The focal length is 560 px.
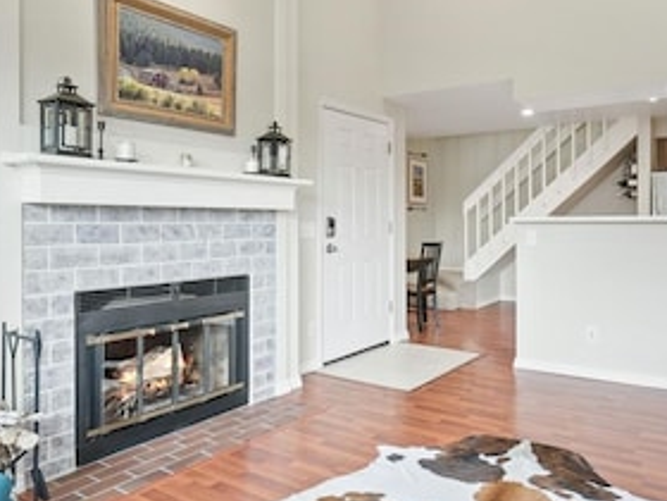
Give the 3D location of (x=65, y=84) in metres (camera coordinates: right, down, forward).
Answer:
(-1.28, -0.82, 3.05)

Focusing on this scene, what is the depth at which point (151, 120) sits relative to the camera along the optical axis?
3555 millimetres

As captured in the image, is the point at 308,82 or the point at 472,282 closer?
the point at 308,82

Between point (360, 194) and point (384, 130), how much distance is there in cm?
72

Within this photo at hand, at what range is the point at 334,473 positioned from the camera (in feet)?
9.01

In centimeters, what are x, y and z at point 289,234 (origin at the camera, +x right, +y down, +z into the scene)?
(-27, -11, 425)

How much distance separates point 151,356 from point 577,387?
289 cm

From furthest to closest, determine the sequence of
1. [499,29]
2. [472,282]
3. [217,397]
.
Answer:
[472,282] → [499,29] → [217,397]

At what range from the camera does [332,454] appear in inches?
118

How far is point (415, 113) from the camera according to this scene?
594 cm

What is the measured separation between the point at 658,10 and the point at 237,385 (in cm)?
393

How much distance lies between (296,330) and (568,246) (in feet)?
7.32

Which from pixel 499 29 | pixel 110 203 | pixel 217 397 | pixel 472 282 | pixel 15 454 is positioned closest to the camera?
pixel 15 454

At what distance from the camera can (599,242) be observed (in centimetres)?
409

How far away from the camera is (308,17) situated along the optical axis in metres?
4.64

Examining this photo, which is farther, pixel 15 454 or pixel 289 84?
pixel 289 84

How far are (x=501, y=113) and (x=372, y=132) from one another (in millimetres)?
1606

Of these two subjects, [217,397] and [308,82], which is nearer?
[217,397]

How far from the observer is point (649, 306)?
384 cm

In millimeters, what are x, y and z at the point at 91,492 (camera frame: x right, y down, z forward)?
(-1062, 1109, 2780)

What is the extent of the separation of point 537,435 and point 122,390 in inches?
92.2

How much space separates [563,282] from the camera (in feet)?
14.1

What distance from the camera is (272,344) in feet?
13.5
